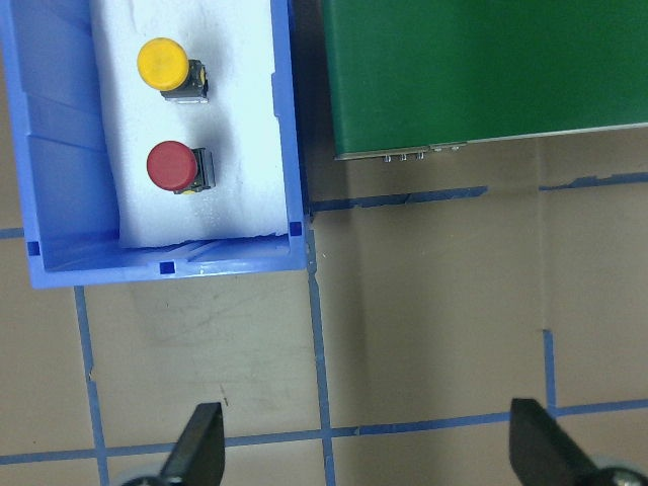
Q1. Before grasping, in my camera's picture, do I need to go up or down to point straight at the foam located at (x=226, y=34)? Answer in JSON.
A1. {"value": "up"}

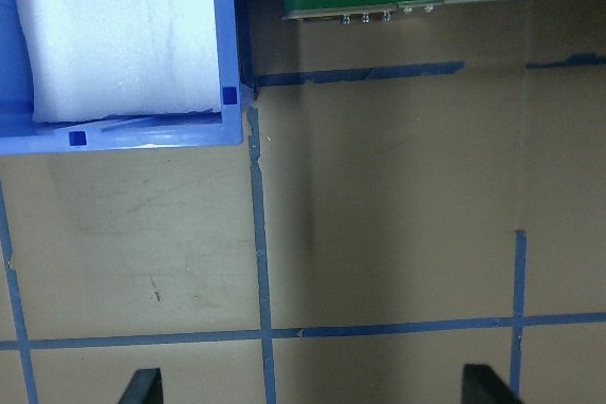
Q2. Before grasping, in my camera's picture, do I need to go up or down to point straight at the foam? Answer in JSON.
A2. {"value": "up"}

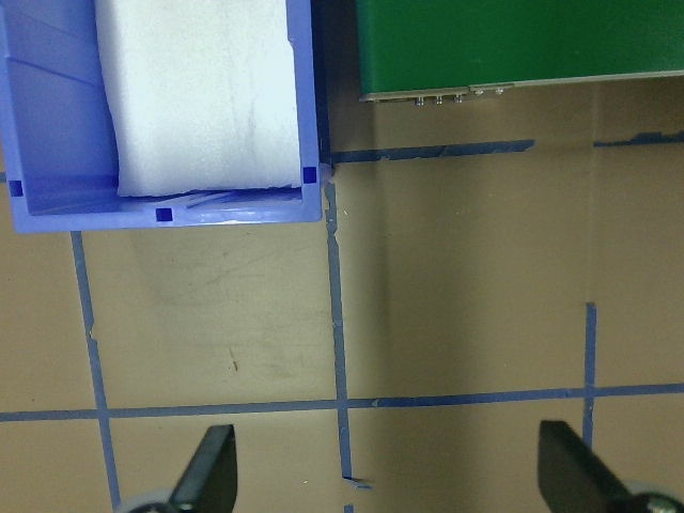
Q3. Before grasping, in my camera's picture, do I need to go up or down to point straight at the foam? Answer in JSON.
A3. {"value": "up"}

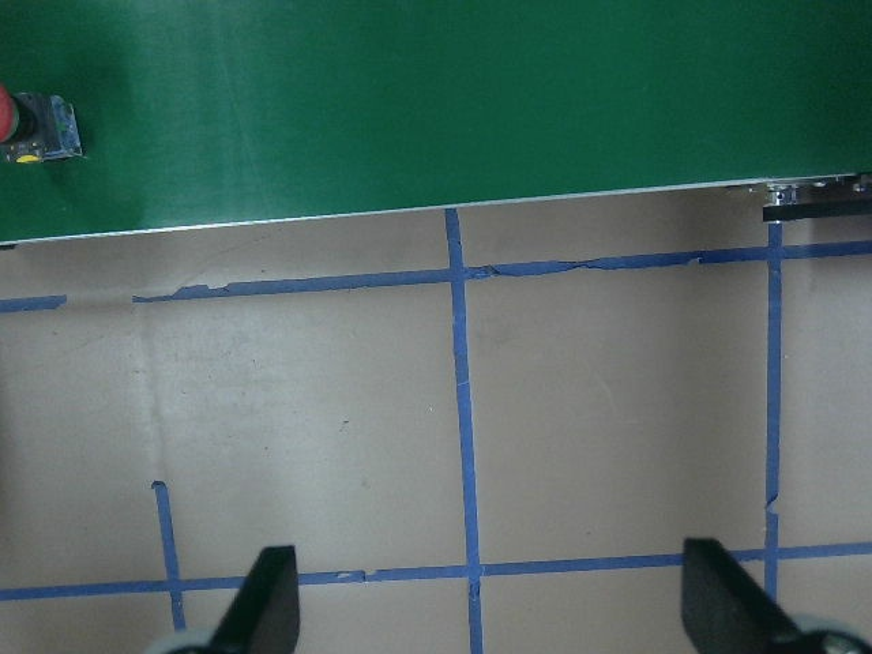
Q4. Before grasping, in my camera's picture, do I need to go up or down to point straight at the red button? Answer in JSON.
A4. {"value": "up"}

